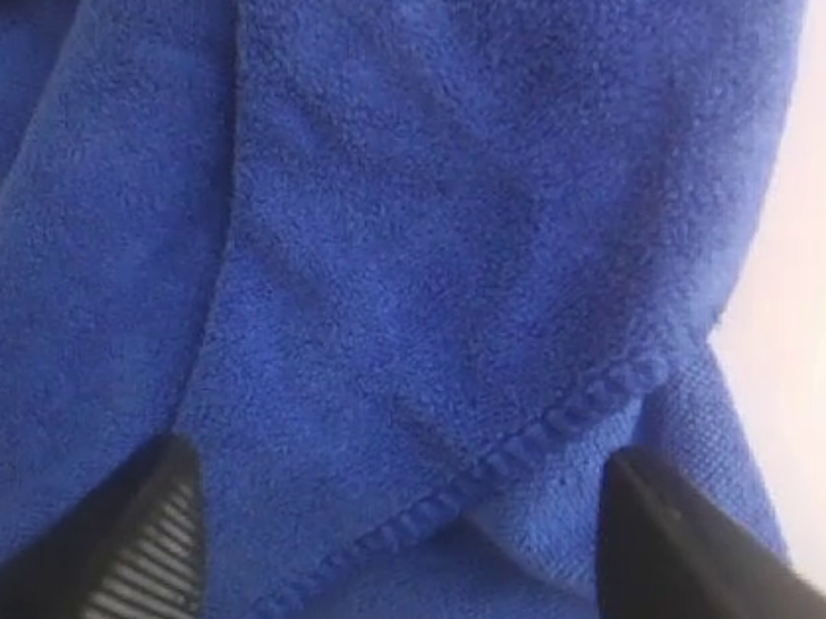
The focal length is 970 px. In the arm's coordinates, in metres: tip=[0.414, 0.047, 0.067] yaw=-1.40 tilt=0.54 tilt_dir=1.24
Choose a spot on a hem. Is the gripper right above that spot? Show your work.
Hem: at (560, 428)
Where the gripper would land: (513, 437)
Offset right in the picture ~ 0.008 m
Offset up in the picture ~ 0.003 m
Picture right, in the arm's axes = (cos(yaw), sin(yaw)) = (cos(-1.40), sin(-1.40)) = (0.170, -0.985)
Picture up, in the arm's axes = (-sin(yaw), cos(yaw)) = (0.985, 0.170)
Move = offset right * picture right + offset up * picture up = 0.008 * (0.170, -0.985) + 0.003 * (0.985, 0.170) = (0.004, -0.007) m
New position = tip + move = (0.414, 0.047) + (0.004, -0.007) = (0.418, 0.040) m
Length of the move = sqrt(0.004**2 + (-0.007)**2) = 0.008 m
Lined up (within 0.02 m)? 0.008 < 0.02, so yes
